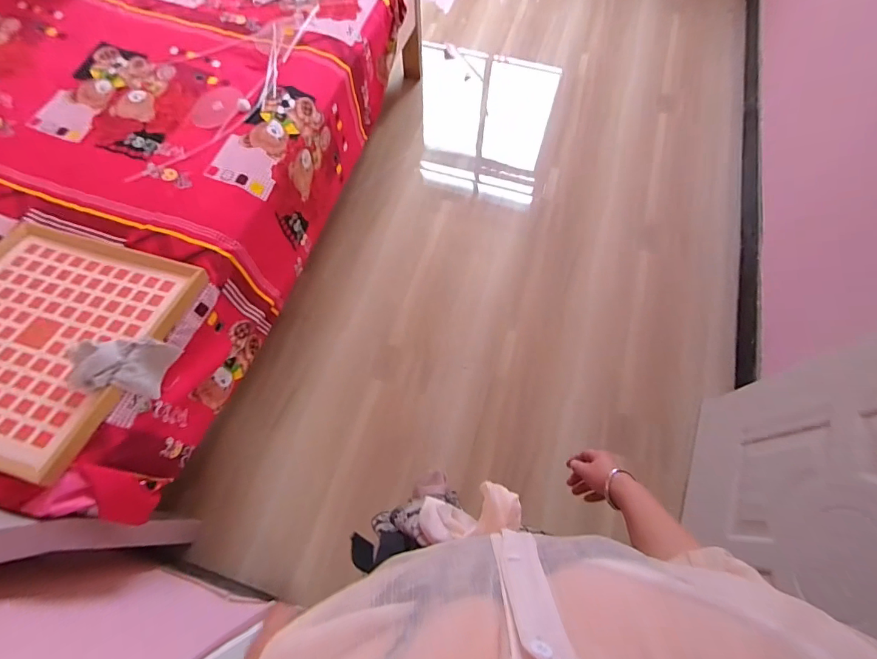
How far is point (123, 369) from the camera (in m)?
0.76
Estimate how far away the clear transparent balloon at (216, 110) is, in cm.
118.1
